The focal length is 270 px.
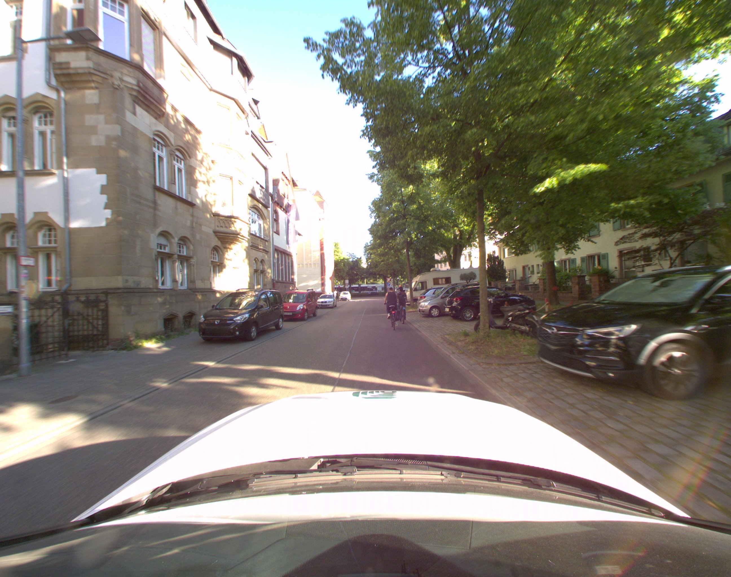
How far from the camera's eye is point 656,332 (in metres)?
3.35

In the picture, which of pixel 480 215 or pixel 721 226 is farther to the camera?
pixel 721 226

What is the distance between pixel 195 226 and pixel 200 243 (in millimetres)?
745

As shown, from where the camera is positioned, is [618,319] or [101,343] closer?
[618,319]

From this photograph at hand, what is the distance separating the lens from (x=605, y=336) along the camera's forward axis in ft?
12.0

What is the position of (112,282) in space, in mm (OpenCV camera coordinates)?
(-7807, -126, 8267)

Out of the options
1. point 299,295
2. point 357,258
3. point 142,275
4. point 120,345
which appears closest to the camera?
point 120,345

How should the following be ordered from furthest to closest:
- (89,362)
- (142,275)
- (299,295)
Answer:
(299,295) > (142,275) > (89,362)

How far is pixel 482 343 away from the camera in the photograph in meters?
6.76

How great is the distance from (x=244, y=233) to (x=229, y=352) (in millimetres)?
8893

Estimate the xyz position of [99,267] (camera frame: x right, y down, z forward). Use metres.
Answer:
(-8.20, -0.57, 8.28)

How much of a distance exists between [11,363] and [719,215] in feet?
74.0

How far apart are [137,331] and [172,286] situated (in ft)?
7.65

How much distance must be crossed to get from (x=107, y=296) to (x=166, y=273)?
245 centimetres

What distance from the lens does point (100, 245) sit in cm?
828

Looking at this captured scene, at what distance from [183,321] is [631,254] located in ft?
70.7

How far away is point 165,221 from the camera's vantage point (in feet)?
33.1

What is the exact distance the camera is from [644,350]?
135 inches

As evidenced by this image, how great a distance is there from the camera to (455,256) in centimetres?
3010

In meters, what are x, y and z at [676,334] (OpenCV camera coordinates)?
(3.77, 0.57, 3.37)

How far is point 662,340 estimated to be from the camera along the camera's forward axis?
3.64 metres

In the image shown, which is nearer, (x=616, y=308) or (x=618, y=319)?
(x=618, y=319)

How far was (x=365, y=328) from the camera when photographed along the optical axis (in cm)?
1136
